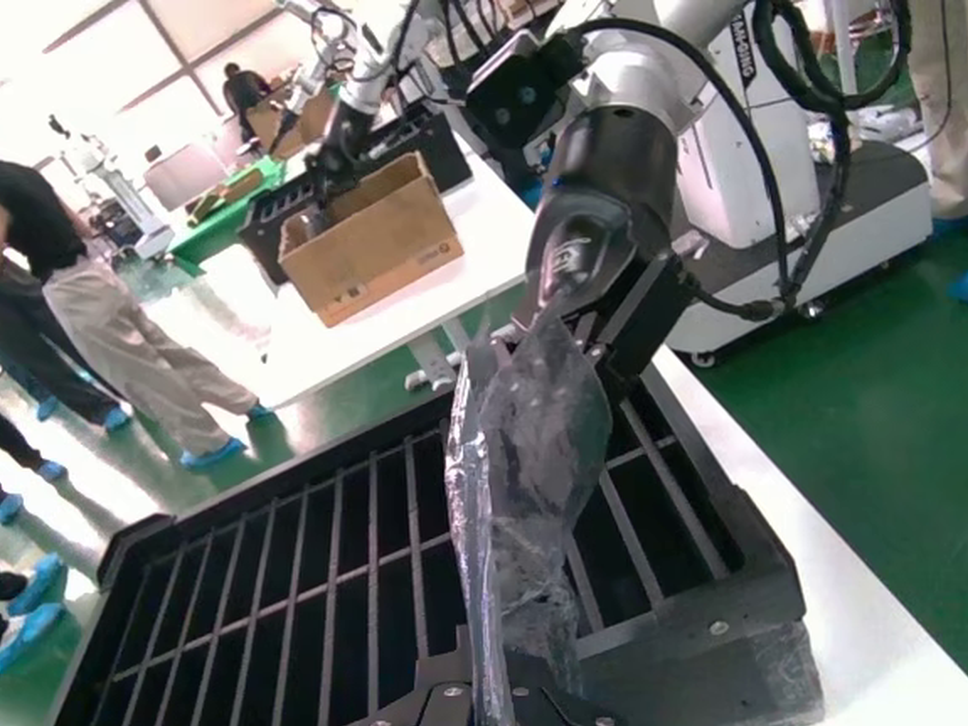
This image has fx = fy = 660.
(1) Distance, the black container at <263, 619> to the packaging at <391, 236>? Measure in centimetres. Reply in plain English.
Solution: The estimated distance from the packaging at <391, 236> to the black container at <263, 619> is 81.0 centimetres.
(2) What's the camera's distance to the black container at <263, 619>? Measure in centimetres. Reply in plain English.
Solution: The distance between the lens and the black container at <263, 619> is 54.9 centimetres.
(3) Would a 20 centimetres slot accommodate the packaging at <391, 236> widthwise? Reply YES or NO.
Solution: NO
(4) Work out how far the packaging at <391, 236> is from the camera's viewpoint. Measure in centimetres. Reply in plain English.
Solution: The distance from the camera to the packaging at <391, 236> is 119.9 centimetres.
